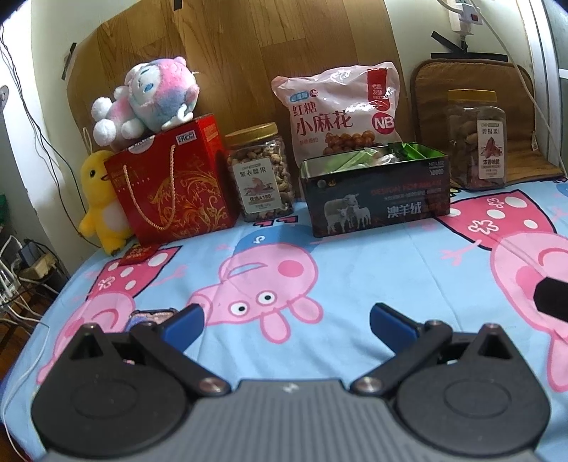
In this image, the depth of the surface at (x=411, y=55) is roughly 38.3 cm.
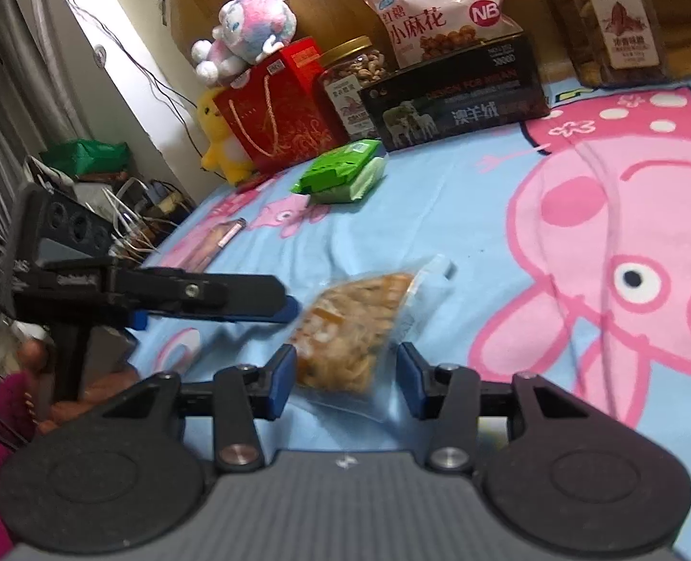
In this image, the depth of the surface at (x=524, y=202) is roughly 19.7 cm.
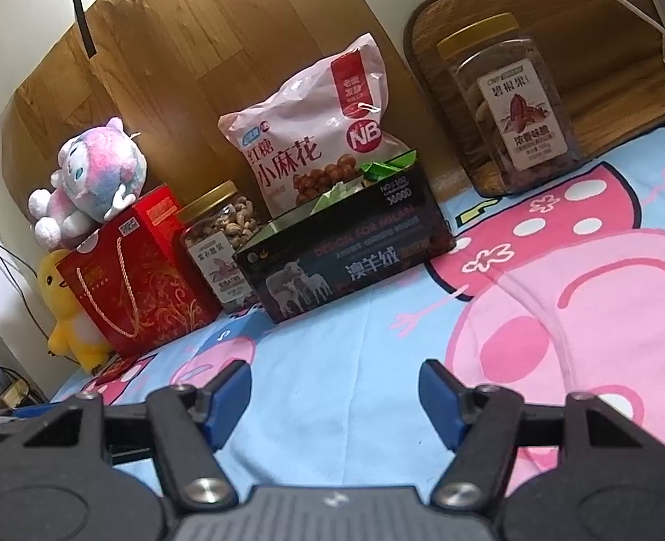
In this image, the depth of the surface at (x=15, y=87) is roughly 59.7 cm.
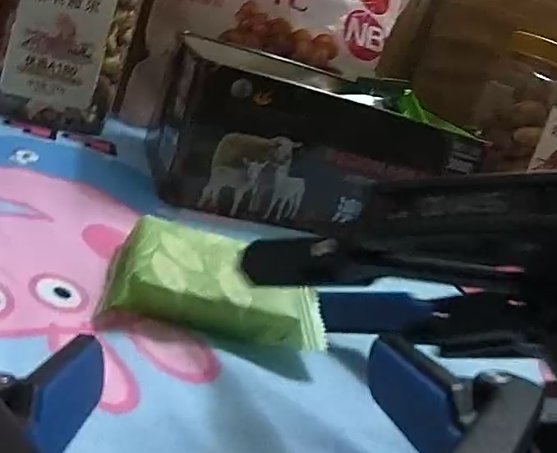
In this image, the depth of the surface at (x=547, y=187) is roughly 15.8 cm.
